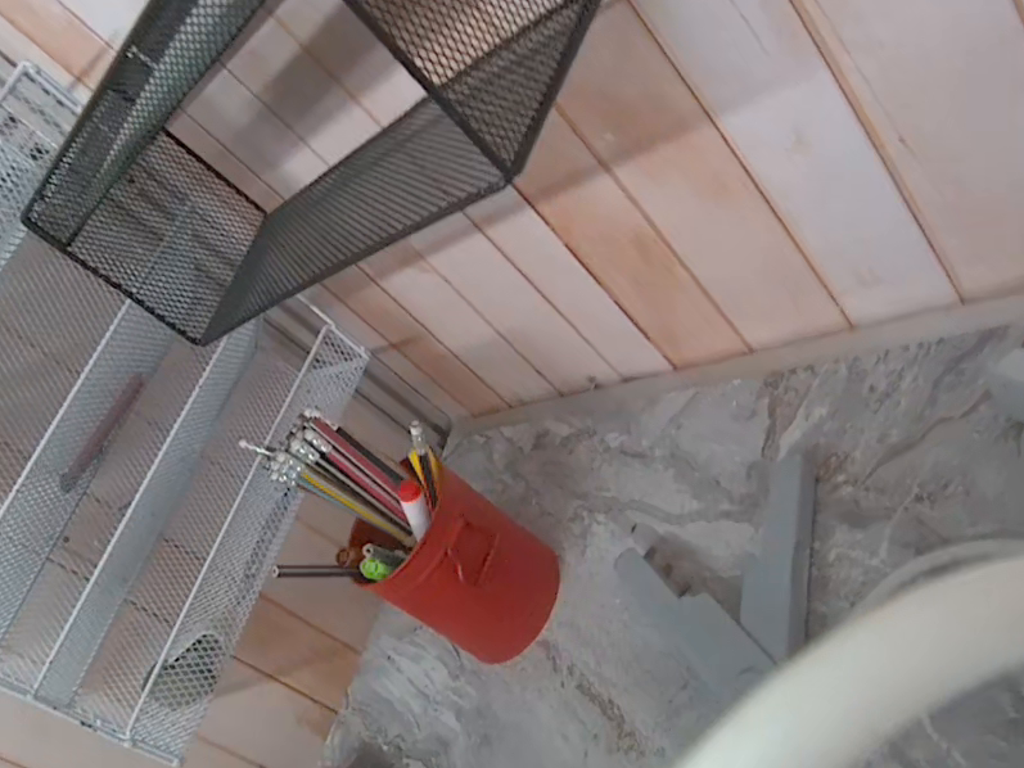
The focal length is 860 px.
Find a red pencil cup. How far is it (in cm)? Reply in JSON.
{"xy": [476, 583], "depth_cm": 54.9}
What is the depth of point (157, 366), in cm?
66.5
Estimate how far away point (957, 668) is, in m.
0.05
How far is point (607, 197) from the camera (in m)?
0.53
